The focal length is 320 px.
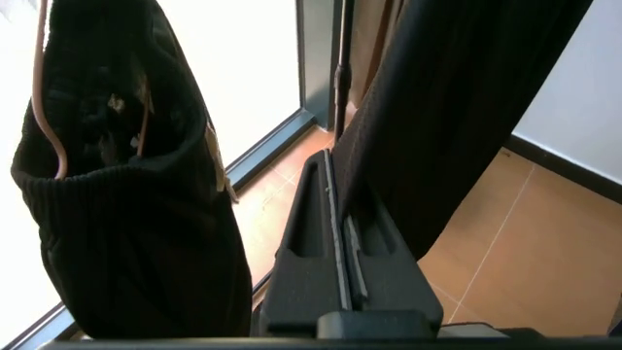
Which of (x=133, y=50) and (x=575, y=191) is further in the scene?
(x=575, y=191)

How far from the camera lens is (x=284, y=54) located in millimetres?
1287

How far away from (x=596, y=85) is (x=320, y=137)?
1.074 metres

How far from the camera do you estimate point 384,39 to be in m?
1.264

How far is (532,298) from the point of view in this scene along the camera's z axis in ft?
3.587

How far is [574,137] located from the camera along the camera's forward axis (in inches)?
49.08

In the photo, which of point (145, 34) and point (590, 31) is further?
point (590, 31)

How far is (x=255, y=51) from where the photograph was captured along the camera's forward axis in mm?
1166

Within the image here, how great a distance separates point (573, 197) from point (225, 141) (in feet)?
4.898

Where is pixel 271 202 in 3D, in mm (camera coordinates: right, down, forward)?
(-157, 127, 1363)

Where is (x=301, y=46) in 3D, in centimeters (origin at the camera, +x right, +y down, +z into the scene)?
(-2.4, -51.3, 126.7)

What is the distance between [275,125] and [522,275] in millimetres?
1187

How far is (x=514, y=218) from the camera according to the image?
1271 millimetres

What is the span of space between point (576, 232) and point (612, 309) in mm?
281

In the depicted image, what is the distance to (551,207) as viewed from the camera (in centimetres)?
128.8

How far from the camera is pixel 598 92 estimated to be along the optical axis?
110.1cm

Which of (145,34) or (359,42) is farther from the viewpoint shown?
(359,42)

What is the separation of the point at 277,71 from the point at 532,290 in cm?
127.7

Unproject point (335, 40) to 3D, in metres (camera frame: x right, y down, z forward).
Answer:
(0.104, -0.493, 1.164)

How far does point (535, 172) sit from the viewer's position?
1.392 metres

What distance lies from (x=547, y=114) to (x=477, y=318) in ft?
2.803
